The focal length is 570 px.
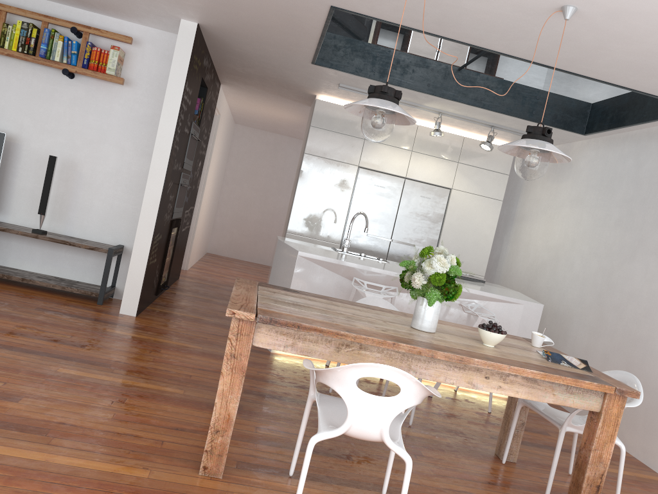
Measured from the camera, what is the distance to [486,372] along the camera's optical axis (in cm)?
255

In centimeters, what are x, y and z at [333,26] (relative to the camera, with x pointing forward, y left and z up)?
(496, -4, 191)

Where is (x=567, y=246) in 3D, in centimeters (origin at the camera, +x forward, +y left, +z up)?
(558, -234, 0)

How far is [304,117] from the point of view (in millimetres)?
8236

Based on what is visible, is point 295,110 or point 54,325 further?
point 295,110

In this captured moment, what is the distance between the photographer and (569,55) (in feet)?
11.7

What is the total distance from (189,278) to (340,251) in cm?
307

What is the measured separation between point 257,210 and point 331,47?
6.08m

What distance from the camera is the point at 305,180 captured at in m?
6.42

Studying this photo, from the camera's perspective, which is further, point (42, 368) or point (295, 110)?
point (295, 110)

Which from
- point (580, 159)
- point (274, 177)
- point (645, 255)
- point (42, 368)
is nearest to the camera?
point (42, 368)

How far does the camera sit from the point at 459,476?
304 centimetres

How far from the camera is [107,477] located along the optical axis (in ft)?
7.37

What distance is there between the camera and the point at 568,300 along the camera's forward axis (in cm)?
536

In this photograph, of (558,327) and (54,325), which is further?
(558,327)

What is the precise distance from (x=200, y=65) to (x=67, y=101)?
1.24 m

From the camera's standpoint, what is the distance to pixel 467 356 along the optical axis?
8.16 feet

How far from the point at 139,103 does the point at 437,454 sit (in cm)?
395

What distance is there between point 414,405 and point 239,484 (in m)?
0.84

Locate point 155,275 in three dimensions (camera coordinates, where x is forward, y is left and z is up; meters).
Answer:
(5.38, 1.63, -0.27)

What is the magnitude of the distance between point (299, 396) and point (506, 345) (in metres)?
1.41

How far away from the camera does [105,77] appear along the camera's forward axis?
16.5 ft

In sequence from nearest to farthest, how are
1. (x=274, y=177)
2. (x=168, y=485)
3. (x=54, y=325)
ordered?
(x=168, y=485)
(x=54, y=325)
(x=274, y=177)
